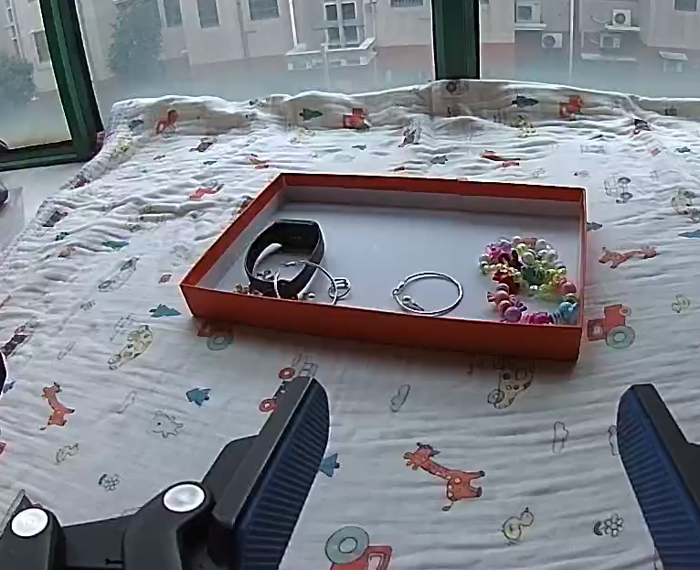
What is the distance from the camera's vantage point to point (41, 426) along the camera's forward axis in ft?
1.191

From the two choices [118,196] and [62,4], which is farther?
[62,4]

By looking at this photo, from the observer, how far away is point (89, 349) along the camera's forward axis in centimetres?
42.9

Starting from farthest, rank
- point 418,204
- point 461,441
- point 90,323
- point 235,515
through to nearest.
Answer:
point 418,204 > point 90,323 > point 461,441 > point 235,515

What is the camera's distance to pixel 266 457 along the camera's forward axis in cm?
9.3

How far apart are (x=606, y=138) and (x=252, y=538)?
2.041ft

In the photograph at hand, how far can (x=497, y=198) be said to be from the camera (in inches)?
19.34

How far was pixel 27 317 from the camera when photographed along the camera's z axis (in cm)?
48.1

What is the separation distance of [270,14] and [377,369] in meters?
0.552

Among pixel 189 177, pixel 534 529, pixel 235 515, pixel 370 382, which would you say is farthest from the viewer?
pixel 189 177

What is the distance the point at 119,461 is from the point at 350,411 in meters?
0.157

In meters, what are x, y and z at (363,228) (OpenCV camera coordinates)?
(0.012, -0.051, 0.511)

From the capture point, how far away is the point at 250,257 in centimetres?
47.7

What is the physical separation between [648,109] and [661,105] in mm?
19

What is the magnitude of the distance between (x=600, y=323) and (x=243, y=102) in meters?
0.613

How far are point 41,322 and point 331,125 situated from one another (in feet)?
1.407

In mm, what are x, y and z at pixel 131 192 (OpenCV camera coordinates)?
(-276, -107, 656)

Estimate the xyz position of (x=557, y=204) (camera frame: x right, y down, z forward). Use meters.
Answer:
(0.183, -0.071, 0.470)

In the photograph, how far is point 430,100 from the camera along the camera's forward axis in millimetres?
663

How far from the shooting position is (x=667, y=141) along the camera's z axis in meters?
0.551

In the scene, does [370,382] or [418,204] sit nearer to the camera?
[370,382]

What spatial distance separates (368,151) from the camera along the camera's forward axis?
63.8 cm

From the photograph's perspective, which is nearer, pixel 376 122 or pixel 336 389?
pixel 336 389
